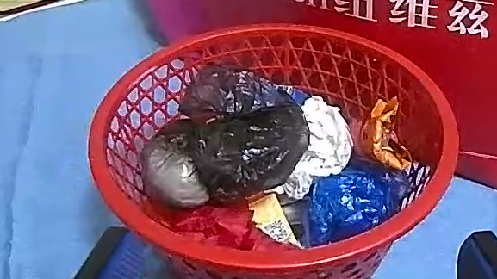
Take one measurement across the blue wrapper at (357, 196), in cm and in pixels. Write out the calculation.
Real size ≈ 7.7 cm
Opposite edges: (307, 225), (402, 172)
Apparent size = √((402 - 307)² + (225 - 172)²) = 109 px
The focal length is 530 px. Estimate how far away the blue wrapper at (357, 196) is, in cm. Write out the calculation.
Depth = focal length × real size / apparent size = 530 × 7.7 / 109 = 37.4 cm
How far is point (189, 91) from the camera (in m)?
0.369
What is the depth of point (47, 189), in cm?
47.6
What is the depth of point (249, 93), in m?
0.366
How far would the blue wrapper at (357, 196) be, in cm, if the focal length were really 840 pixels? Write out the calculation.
Depth = focal length × real size / apparent size = 840 × 7.7 / 109 = 59.3 cm
